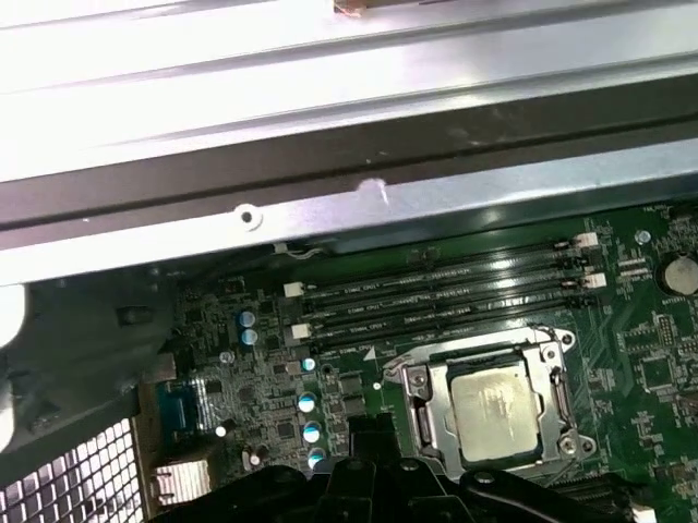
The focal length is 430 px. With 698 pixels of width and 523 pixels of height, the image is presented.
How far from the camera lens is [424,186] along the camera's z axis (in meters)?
0.079

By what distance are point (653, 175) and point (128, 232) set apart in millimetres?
97

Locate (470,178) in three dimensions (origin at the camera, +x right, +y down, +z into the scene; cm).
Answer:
(2.3, -1.6, 7.9)

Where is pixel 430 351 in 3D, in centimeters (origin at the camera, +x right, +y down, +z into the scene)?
(4.3, 4.4, 22.3)

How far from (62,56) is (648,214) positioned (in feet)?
1.134

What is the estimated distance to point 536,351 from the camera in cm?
21.9

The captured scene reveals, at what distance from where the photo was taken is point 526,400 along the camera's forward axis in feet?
0.708

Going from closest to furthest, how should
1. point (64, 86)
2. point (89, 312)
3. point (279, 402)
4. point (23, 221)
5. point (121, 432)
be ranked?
point (23, 221)
point (89, 312)
point (121, 432)
point (279, 402)
point (64, 86)

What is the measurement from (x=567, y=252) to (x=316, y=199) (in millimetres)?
188

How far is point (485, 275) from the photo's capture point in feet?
0.739

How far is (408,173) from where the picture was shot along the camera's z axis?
0.258 feet

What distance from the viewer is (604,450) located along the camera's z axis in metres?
0.223

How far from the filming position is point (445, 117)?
3.07 inches

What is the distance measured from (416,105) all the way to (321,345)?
0.500ft

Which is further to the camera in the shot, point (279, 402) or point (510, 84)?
point (510, 84)

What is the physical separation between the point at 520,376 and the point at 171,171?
7.74 inches

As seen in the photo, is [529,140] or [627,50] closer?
[529,140]

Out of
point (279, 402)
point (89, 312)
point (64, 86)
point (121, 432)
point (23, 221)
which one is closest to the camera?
point (23, 221)

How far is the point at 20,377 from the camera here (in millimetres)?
95

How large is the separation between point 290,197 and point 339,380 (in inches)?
6.27

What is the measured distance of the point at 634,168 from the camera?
79 millimetres

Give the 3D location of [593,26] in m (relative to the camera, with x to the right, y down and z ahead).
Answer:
(0.152, -0.147, 0.263)

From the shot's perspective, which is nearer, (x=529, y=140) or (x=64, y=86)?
(x=529, y=140)
